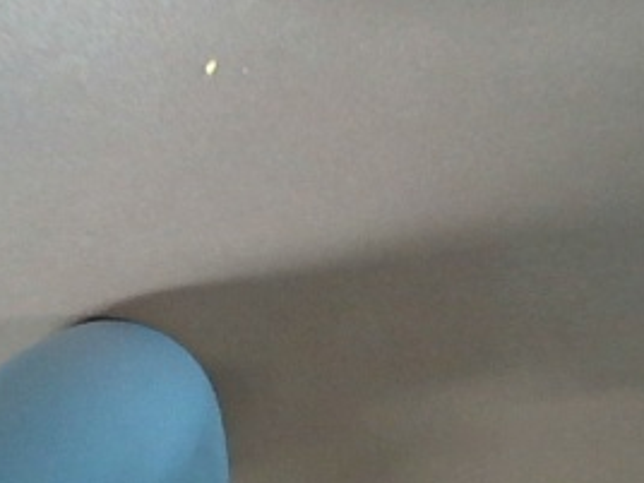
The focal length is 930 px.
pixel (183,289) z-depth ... 23cm
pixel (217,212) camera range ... 23cm
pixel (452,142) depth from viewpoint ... 22cm
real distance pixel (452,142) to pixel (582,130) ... 3cm
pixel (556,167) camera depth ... 22cm
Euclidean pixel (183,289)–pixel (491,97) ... 9cm
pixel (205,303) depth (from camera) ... 24cm
